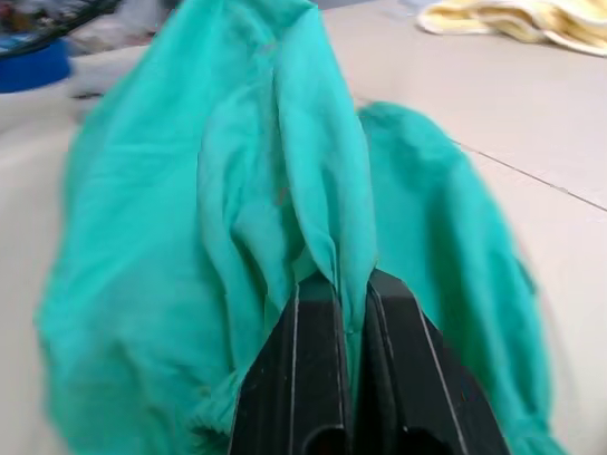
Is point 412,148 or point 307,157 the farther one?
point 412,148

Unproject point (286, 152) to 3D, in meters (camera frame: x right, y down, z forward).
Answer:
(-0.004, -0.019, 0.111)

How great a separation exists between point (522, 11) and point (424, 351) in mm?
687

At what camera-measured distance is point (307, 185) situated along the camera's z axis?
0.103 meters

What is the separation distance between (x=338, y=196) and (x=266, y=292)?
0.101ft

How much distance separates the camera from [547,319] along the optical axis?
8.06 inches

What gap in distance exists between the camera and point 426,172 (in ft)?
0.885

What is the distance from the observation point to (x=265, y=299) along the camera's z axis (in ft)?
0.368

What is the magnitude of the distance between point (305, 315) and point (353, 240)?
0.023 metres

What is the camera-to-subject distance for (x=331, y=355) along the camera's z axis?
64 mm

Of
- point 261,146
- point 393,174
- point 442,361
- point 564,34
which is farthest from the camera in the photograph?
point 564,34

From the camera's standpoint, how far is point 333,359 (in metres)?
0.064

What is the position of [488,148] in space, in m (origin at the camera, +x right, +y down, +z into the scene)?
(0.151, -0.064, 0.354)

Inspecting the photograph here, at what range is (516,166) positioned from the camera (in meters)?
0.330

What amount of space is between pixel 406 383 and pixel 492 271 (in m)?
0.145

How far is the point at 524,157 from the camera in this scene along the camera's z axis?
0.341m

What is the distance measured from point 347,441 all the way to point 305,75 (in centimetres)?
10.4

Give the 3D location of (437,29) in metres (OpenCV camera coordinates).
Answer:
(0.207, -0.304, 0.669)

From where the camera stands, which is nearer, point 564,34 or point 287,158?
point 287,158

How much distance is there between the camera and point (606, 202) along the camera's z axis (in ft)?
0.939

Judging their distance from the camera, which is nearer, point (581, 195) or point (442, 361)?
point (442, 361)

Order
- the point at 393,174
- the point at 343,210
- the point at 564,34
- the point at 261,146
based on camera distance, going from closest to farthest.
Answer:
the point at 343,210
the point at 261,146
the point at 393,174
the point at 564,34

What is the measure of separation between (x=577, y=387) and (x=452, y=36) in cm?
60.1
